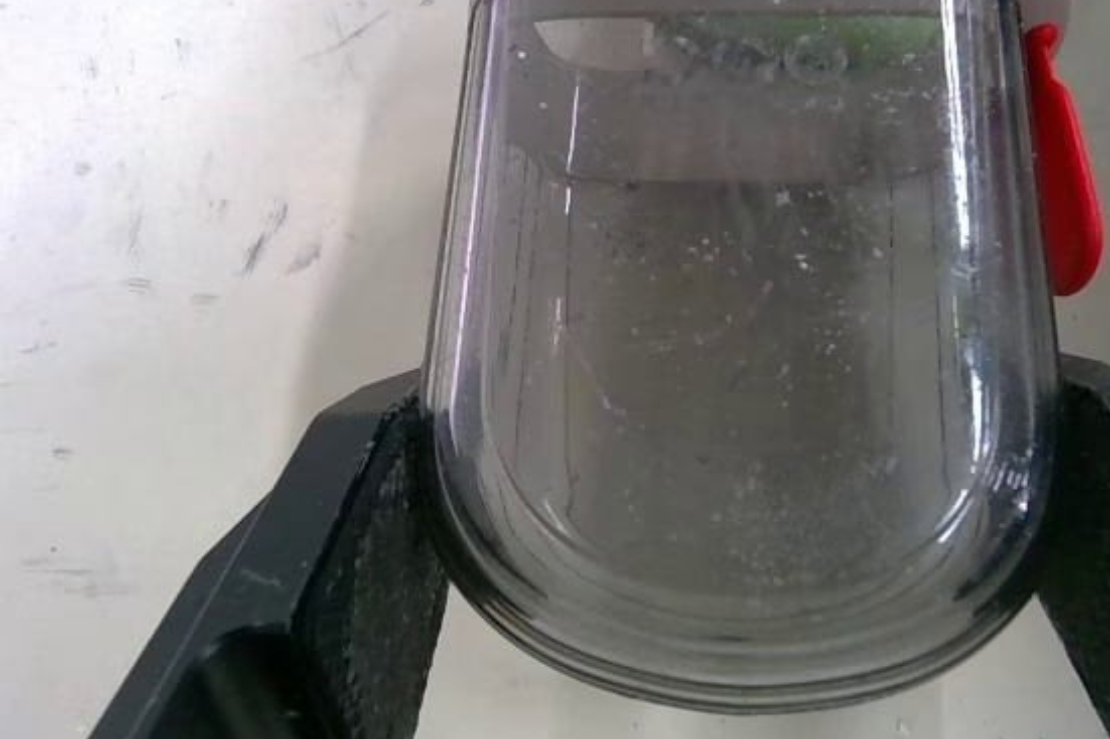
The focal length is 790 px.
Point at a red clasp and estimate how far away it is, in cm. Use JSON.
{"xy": [1062, 176], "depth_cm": 9.2}
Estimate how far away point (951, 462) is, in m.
0.075
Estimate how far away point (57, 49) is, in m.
0.151
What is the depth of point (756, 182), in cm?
8.5
